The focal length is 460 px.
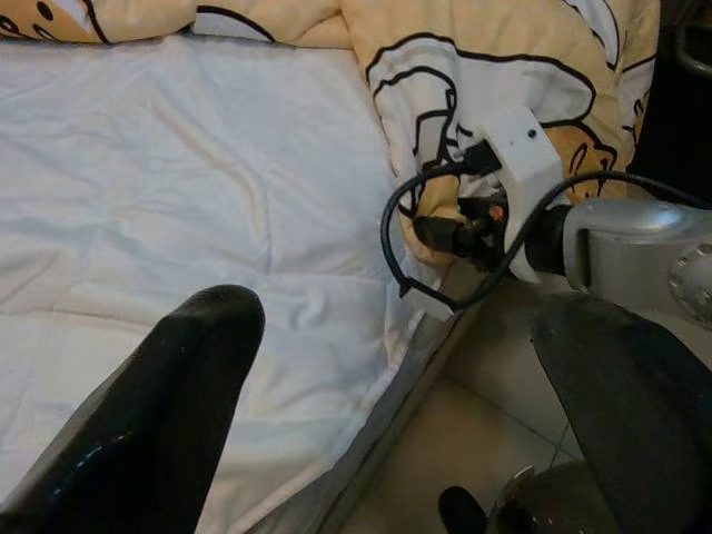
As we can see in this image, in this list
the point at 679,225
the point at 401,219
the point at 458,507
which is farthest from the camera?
the point at 458,507

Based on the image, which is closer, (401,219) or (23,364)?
(23,364)

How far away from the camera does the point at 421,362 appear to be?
13.83 inches

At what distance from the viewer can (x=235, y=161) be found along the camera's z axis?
1.083ft

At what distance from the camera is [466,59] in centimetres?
38.9

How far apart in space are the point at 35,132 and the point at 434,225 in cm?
30.2

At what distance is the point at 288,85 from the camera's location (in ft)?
1.25

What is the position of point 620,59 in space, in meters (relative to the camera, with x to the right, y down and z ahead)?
(0.320, -0.257, 0.551)

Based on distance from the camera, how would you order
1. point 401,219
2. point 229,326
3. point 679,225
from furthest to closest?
point 401,219 > point 679,225 > point 229,326

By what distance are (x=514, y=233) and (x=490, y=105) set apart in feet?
0.50

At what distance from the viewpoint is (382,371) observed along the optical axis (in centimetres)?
30.2

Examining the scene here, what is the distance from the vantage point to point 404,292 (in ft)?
1.00

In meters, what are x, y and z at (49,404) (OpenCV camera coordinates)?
(-0.157, 0.069, 0.227)

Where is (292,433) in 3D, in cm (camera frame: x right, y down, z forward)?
(-3.8, 9.1, 25.0)

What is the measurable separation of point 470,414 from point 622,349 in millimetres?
839

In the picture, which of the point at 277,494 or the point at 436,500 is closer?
the point at 277,494

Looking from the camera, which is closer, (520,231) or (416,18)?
(520,231)

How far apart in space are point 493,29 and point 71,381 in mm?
413

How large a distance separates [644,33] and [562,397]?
0.74m

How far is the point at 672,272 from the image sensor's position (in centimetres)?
22.8

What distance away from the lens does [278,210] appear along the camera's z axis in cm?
31.5

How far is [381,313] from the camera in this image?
0.30 m

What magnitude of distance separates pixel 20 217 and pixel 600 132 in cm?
50.4
